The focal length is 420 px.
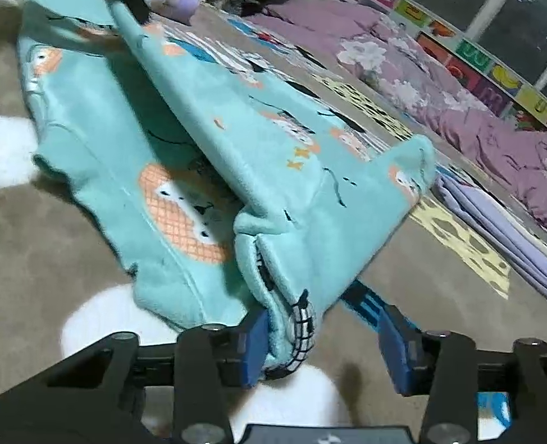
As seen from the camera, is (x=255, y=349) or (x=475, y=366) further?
(x=255, y=349)

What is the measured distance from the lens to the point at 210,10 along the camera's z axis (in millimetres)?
894

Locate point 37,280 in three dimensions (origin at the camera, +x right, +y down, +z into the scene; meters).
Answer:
(-0.083, 0.020, 0.129)

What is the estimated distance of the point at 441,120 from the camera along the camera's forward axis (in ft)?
4.460

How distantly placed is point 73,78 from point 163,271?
0.129 meters

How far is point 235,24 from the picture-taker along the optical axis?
89.2cm

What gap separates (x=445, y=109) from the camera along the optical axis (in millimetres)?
1383

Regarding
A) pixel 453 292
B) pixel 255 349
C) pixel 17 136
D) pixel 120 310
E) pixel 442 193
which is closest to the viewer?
pixel 255 349

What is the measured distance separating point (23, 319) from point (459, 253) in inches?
14.93

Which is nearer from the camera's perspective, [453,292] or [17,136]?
[17,136]

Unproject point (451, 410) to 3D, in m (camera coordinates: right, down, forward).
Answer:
(0.029, 0.032, 0.060)

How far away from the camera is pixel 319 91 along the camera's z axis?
71.8 centimetres

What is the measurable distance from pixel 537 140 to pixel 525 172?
0.817 feet

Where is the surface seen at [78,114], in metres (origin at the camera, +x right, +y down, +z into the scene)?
(-0.099, -0.053, 0.190)

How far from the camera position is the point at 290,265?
0.480ft

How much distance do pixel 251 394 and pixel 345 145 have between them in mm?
342

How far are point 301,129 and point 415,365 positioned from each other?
0.329m

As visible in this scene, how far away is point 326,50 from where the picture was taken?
1.445 m

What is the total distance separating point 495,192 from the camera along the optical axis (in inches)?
40.53

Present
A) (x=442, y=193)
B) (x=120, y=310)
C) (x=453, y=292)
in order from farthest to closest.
(x=442, y=193) > (x=453, y=292) > (x=120, y=310)

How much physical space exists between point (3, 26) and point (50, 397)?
311 millimetres

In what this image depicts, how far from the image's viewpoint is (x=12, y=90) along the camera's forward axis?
7.76 inches

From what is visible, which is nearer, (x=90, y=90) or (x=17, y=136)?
(x=17, y=136)
